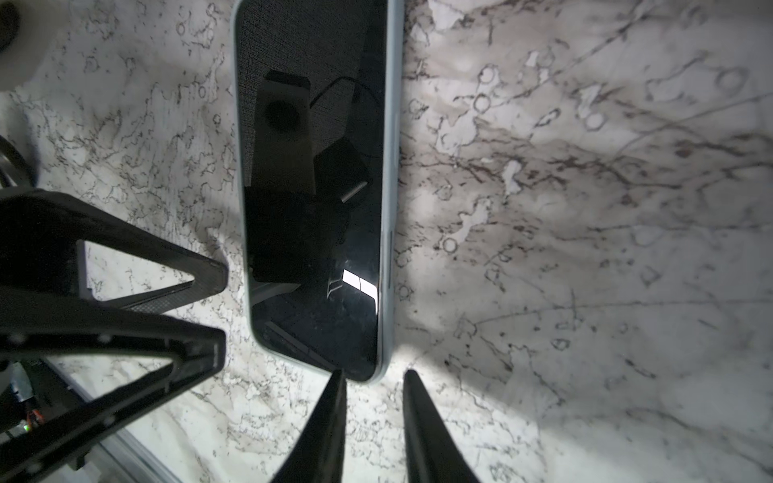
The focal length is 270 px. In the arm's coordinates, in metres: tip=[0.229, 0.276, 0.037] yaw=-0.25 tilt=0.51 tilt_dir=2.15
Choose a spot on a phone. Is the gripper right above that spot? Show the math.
Phone: at (318, 54)
Where the gripper would land: (391, 355)
Error right in the picture ≈ -0.025 m
Error up in the picture ≈ 0.110 m
Picture right, in the arm's axes = (cos(yaw), sin(yaw)) = (cos(-0.25), sin(-0.25)) = (0.969, -0.247)
Picture up, in the arm's axes = (-sin(yaw), cos(yaw)) = (0.247, 0.969)
Move = error right * picture right + error up * picture up = -0.025 * (0.969, -0.247) + 0.110 * (0.247, 0.969) = (0.003, 0.113) m
New position = tip + move = (0.229, 0.276) + (0.003, 0.113) = (0.232, 0.389) m
Length of the move = sqrt(0.003^2 + 0.113^2) = 0.113 m
Lined up (within 0.02 m)? 0.113 >= 0.02, so no
